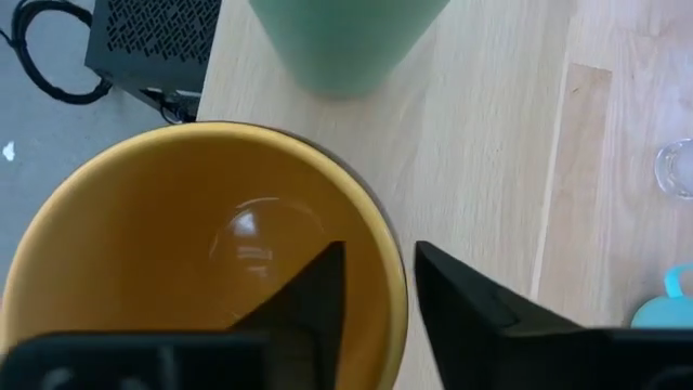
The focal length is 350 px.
Input: After the gripper moves 5.2 centimeters in its pointing direction, are the fingertips beyond the point level with the green cup at (342, 39)? Reply YES or NO.
Output: YES
Input: If you start at the green cup at (342, 39) and move toward the light blue mug at (665, 312) in the picture, do you go down or up?
Output: down
Input: What's the sideways direction that gets the gripper clear of the green cup at (342, 39)?
Output: right
